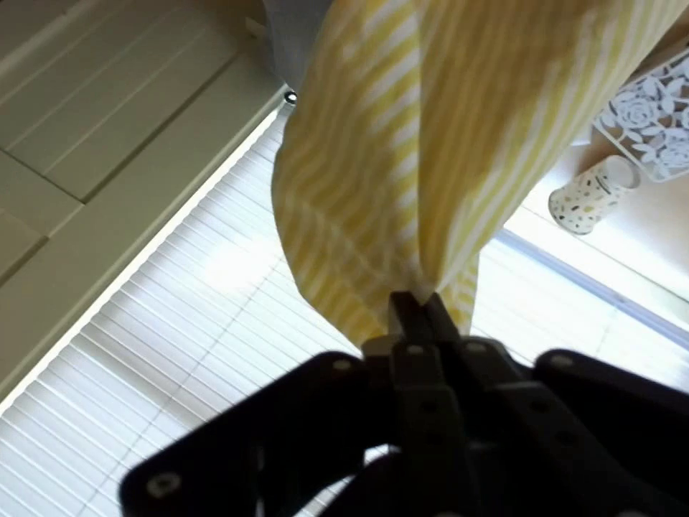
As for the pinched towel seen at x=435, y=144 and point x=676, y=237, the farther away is point x=676, y=237.
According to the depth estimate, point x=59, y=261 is 0.777 m from the camera.
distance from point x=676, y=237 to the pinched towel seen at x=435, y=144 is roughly 0.878 m
